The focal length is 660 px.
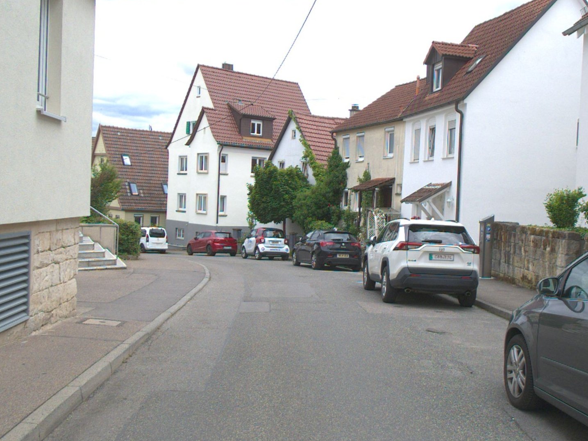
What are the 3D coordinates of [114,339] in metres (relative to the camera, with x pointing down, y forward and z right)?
(1.33, 7.84, -2.12)

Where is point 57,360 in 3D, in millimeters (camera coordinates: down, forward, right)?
(1288, 6468, -2293)

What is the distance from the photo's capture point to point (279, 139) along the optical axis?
42.1m

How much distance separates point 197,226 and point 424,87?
24.6 meters

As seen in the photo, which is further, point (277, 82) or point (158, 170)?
point (158, 170)

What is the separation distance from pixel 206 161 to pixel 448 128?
26922 mm

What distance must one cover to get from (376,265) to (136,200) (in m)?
44.9

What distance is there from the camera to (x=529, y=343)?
5.74m

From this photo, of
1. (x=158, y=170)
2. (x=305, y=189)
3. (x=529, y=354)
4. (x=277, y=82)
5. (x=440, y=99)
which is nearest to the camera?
(x=529, y=354)

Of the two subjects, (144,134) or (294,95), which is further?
(144,134)

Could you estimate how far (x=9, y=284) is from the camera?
699 centimetres

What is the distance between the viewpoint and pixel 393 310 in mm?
11974

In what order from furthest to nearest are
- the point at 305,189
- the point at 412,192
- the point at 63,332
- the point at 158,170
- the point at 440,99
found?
the point at 158,170, the point at 305,189, the point at 412,192, the point at 440,99, the point at 63,332

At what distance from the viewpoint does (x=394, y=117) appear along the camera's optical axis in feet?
97.6

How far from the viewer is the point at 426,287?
12559 millimetres

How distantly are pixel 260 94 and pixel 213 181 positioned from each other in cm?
957

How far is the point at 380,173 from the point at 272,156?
13138 millimetres

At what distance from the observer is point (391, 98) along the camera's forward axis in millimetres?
34842

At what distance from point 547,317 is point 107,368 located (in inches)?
157

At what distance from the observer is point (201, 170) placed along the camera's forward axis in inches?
1930

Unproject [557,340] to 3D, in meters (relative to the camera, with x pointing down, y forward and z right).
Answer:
(0.88, 5.07, 2.04)

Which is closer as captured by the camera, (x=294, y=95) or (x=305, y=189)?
(x=305, y=189)

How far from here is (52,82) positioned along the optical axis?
812cm
